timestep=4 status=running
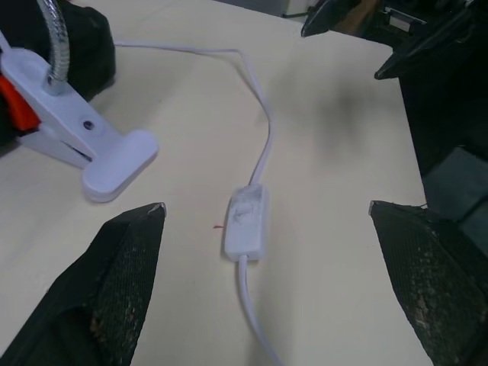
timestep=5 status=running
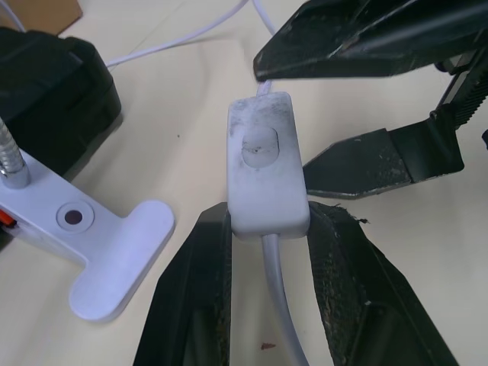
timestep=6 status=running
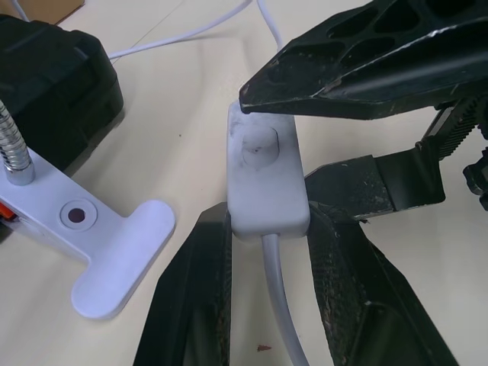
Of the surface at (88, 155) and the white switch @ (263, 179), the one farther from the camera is the surface at (88, 155).
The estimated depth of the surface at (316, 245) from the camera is 8.3 centimetres.
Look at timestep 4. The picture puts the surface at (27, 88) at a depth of 20.2 centimetres.
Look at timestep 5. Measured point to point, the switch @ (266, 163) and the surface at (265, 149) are 0.5 centimetres apart.
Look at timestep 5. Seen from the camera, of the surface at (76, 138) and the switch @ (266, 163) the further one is the surface at (76, 138).
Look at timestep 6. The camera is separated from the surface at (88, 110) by 22.6 centimetres.
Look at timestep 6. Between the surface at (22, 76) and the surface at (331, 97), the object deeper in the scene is the surface at (22, 76).
